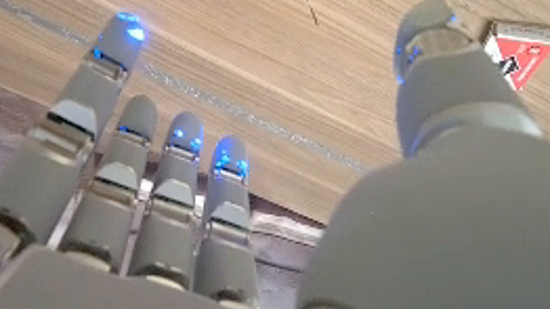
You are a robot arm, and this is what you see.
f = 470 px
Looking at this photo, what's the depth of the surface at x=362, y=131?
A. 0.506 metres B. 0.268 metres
A.
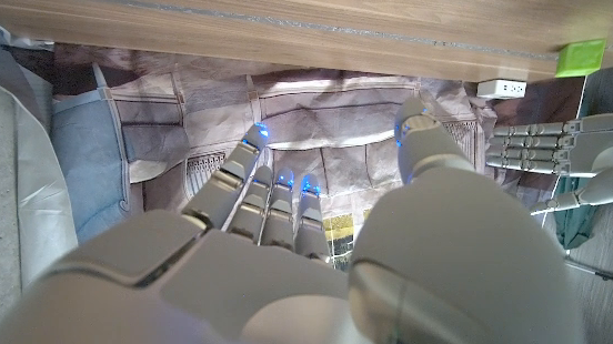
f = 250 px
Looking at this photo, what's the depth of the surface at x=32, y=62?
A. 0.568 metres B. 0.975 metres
A.
